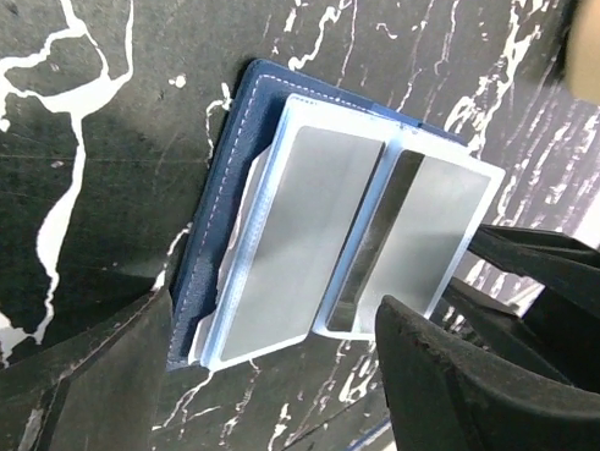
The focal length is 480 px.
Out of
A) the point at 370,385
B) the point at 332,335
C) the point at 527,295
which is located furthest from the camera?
the point at 527,295

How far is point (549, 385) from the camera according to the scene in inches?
3.16

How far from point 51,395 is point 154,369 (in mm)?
58

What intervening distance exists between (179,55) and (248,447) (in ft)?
0.677

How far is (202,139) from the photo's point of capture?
0.130 m

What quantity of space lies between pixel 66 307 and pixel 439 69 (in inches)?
6.63

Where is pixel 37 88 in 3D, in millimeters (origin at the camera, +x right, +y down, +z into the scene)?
(-53, -27, 93)

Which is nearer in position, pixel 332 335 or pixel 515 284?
pixel 332 335

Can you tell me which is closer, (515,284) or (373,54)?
(373,54)

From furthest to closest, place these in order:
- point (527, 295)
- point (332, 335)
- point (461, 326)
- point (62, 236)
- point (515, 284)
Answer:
1. point (527, 295)
2. point (515, 284)
3. point (461, 326)
4. point (332, 335)
5. point (62, 236)

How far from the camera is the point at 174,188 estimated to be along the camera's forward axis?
0.131 m

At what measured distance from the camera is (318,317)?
19.9cm

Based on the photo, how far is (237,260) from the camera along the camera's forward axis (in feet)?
0.499

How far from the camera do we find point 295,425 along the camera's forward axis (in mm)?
279

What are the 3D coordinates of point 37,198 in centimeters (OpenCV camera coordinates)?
(-5.8, -0.6, 10.4)

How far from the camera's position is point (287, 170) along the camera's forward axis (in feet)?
0.476

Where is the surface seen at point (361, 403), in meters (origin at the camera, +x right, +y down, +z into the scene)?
(0.045, 0.133, 0.355)

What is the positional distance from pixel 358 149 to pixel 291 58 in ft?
0.130

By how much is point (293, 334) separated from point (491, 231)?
0.375 ft

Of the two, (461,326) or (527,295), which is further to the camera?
(527,295)

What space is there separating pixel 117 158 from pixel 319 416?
0.783 feet

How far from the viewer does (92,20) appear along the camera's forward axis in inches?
3.75

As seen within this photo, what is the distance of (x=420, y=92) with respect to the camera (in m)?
0.202
